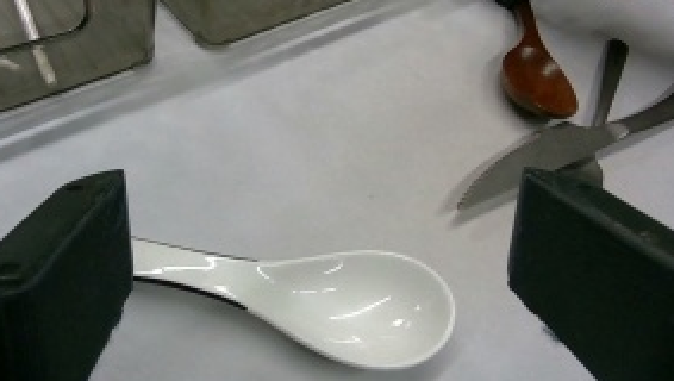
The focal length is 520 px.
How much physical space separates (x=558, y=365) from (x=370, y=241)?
0.082 meters

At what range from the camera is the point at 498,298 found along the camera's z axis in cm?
21.3

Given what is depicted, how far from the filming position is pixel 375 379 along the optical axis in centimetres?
17.9

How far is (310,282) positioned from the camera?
0.188 meters

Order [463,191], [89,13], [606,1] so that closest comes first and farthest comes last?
1. [89,13]
2. [463,191]
3. [606,1]

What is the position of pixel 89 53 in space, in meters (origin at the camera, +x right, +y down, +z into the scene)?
(-0.104, -0.057, 0.204)

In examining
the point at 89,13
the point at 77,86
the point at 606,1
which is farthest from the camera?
the point at 606,1

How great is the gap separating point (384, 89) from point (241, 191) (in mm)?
104

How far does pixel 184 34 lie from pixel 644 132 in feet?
0.861

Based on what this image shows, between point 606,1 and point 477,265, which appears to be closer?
point 477,265

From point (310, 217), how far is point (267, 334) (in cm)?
5.2

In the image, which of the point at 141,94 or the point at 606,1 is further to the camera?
the point at 606,1

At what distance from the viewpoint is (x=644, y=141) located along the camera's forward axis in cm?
30.6

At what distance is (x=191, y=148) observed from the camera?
214 millimetres

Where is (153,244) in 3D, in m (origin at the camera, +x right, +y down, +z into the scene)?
(-0.064, 0.019, 0.176)

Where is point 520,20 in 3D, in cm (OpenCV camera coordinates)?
(11.5, -10.9, 33.6)

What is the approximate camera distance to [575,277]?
86 millimetres

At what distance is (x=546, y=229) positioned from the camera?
0.091m

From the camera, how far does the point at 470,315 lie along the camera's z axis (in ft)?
0.674

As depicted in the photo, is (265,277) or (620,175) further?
(620,175)

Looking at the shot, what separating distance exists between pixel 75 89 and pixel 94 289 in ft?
0.558

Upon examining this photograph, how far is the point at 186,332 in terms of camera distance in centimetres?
16.9

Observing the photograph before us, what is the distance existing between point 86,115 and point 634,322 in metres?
0.203
